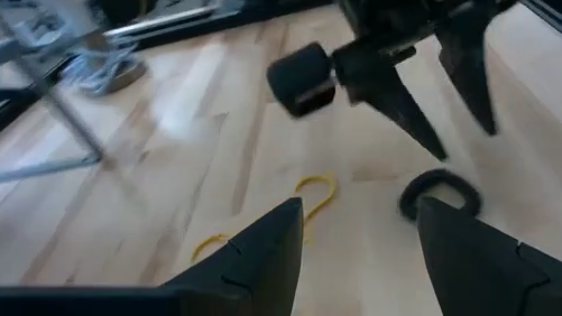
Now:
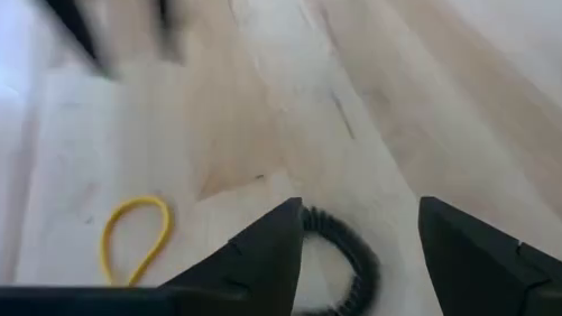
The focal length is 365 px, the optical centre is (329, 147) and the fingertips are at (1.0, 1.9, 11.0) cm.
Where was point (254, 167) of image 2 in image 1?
[389, 171]
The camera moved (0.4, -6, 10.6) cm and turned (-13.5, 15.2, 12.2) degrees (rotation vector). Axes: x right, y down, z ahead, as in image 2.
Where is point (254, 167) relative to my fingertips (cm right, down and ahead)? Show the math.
Same point in image 1: (389, 171)
Lens distortion: small
With the camera's turn undone = (389, 171) rotated by (13.5, -15.2, -12.2) degrees = (286, 82)
Parallax in y = 82 − 167 = -85 px
Pixels from centre = 82 − 147 = -65 px
Depth = (focal length × move down − pixels from centre × move ahead) ÷ parallax = (365 × (-6) − (-65) × 10.6) ÷ (-85) = (-2190 − (-689)) ÷ (-85) = -1501 ÷ (-85) = 17.7 cm
Right of the camera = (x − centre x) × depth ÷ focal length = (254 − 329) × 17.7 ÷ 365 = -3.6 cm
Down from the camera = (y − centre y) × depth ÷ focal length = (167 − 147) × 17.7 ÷ 365 = 1.0 cm
From the fingertips = (right, down, depth) − fingertips = (-3.6, 1.0, 17.7) − (1.0, 1.9, 11.0) = (-4.6, -0.9, 6.7) cm
If I closed now, would that point be between the fingertips? no
